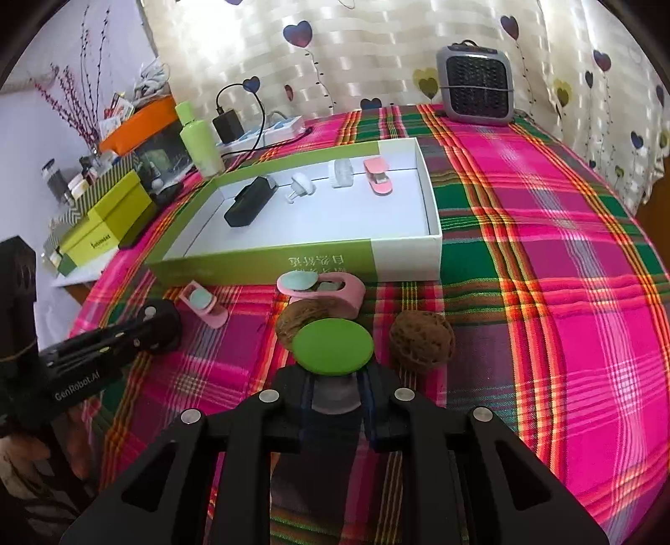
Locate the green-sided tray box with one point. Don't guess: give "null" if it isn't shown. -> (335,262)
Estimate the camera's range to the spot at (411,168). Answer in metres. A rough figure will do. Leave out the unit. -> 0.23
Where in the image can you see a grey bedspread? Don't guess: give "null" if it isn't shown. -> null
